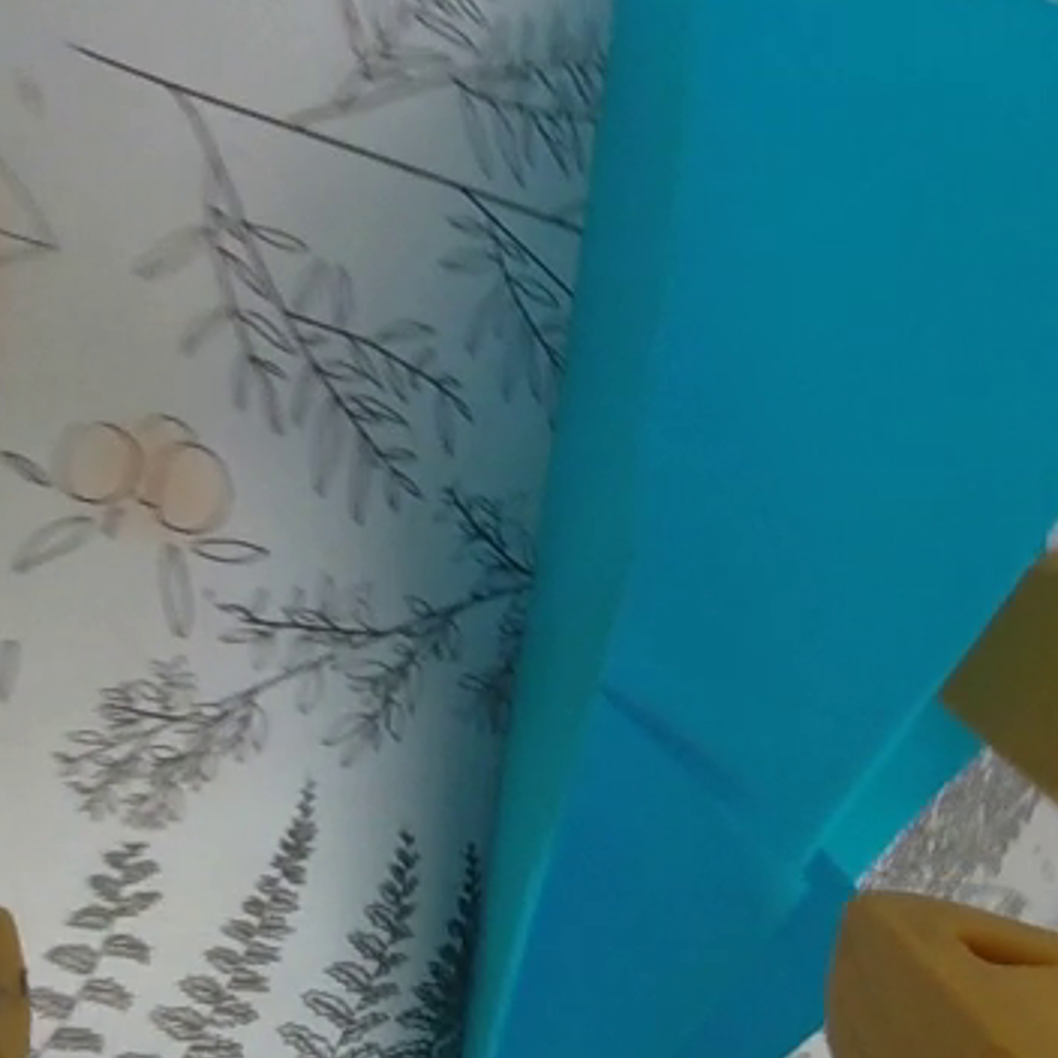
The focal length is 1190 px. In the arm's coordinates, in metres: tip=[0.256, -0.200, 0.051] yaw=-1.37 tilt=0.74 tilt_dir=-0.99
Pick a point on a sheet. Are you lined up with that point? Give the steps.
Sheet: pixel (16, 223)
Going straight down, the gripper lands at: (160, 790)
Offset right in the image ≈ -0.011 m
Offset up in the image ≈ 0.059 m
Image right, in the arm's axes = (cos(yaw), sin(yaw)) = (cos(-1.37), sin(-1.37)) = (0.199, -0.980)
Image up, in the arm's axes = (-sin(yaw), cos(yaw)) = (0.980, 0.199)
Move = offset right × image right + offset up × image up = -0.011 × (0.199, -0.980) + 0.059 × (0.980, 0.199) = (0.056, 0.023) m
Goal = tip + move = (0.256, -0.200) + (0.056, 0.023) = (0.312, -0.177) m
Distance to move = √(0.056² + 0.023²) = 0.061 m
Lined up (within 0.02 m)? 0.061 ≥ 0.02, so no
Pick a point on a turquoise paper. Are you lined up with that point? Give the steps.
Turquoise paper: pixel (918, 214)
Going straight down, the gripper lands at: (160, 790)
Offset right in the image ≈ 0.064 m
Offset up in the image ≈ 0.058 m
Image right, in the arm's axes = (cos(yaw), sin(yaw)) = (cos(-1.37), sin(-1.37)) = (0.199, -0.980)
Image up, in the arm's axes = (-sin(yaw), cos(yaw)) = (0.980, 0.199)
Move = offset right × image right + offset up × image up = 0.064 × (0.199, -0.980) + 0.058 × (0.980, 0.199) = (0.070, -0.051) m
Goal = tip + move = (0.256, -0.200) + (0.070, -0.051) = (0.326, -0.251) m
Distance to move = √(0.070² + (-0.051)²) = 0.087 m
Lined up (within 0.02 m)? 0.087 ≥ 0.02, so no
